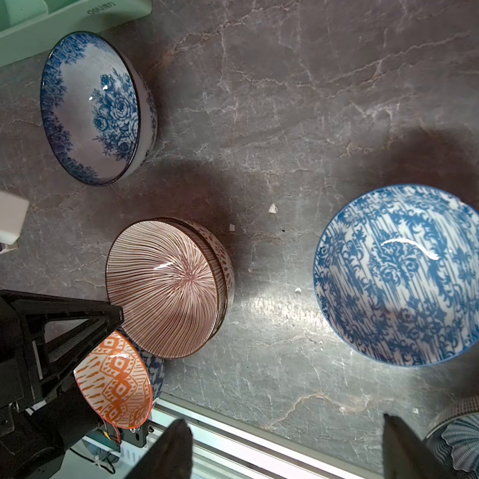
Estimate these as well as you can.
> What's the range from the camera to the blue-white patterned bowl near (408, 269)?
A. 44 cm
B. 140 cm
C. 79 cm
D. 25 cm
D. 25 cm
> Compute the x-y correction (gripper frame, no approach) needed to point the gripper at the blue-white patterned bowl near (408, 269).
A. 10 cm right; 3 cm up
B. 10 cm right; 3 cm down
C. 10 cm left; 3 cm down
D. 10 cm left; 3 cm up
B. 10 cm right; 3 cm down
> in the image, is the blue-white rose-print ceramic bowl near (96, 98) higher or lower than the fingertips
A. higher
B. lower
A. higher
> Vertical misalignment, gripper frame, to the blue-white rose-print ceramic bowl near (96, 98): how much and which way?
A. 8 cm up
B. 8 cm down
A. 8 cm up
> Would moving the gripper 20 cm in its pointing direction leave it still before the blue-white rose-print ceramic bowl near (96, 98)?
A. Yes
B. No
A. Yes
